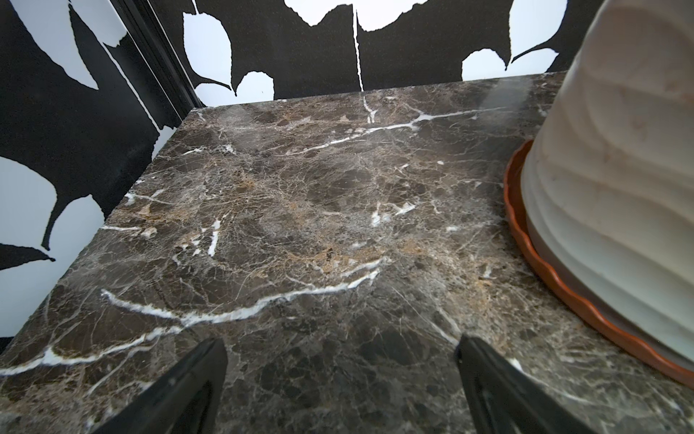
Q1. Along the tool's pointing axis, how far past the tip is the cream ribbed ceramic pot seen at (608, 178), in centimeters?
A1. 4.9 centimeters

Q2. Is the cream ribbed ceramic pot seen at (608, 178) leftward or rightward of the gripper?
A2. right

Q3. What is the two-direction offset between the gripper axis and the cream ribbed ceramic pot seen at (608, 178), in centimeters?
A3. right by 13.0 centimeters, up by 4.8 centimeters

